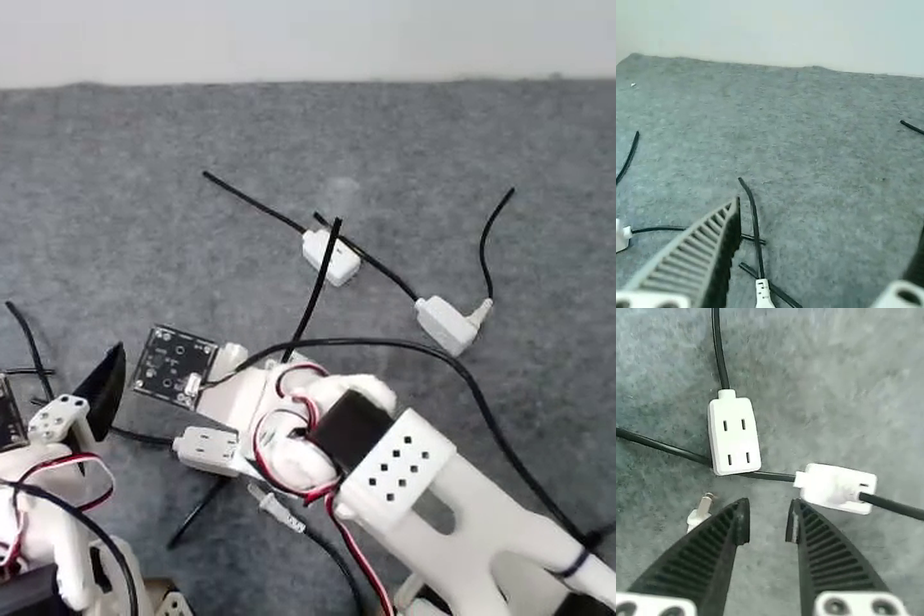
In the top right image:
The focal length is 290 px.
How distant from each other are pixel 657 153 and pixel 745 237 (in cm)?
17.8

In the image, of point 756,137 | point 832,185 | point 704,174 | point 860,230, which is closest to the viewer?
point 860,230

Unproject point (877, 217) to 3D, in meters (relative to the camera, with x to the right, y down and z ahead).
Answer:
(0.103, 0.061, 0.277)

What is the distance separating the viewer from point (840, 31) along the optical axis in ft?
1.448

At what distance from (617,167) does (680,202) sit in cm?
11.1

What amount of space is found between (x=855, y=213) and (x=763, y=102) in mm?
222

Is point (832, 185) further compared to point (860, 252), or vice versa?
point (832, 185)

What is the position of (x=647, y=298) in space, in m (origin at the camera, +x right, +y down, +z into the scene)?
(-0.030, 0.036, 0.072)

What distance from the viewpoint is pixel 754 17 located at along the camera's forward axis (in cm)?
46.3

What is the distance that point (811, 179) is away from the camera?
0.319 metres

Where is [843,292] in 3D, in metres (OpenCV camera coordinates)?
(0.059, 0.111, 0.233)

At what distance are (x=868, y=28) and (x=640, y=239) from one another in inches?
16.06

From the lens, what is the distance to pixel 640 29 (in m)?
0.535

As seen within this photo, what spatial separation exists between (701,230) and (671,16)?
500 millimetres

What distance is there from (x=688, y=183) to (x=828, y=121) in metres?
0.196

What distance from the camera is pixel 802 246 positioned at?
26.5 centimetres

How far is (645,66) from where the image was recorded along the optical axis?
55.0 centimetres

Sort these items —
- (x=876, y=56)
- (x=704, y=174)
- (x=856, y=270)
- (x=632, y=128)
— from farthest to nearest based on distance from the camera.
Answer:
(x=876, y=56) → (x=632, y=128) → (x=704, y=174) → (x=856, y=270)

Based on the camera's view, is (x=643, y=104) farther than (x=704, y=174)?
Yes

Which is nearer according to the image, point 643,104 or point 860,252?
point 860,252

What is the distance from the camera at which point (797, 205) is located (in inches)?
11.68

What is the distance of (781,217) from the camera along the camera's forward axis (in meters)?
0.288

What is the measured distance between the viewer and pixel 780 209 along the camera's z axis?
0.296 m
